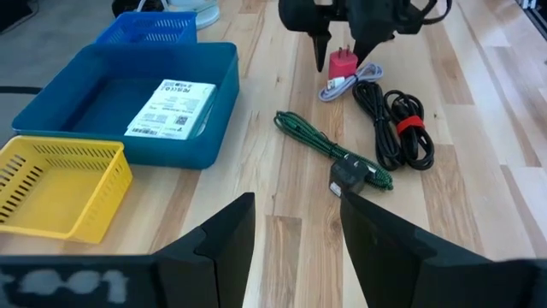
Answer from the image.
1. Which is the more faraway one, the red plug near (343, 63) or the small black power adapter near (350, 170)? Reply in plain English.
It would be the red plug.
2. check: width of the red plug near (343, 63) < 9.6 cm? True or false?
true
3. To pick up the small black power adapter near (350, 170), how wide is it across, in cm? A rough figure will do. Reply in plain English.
About 4 cm across.
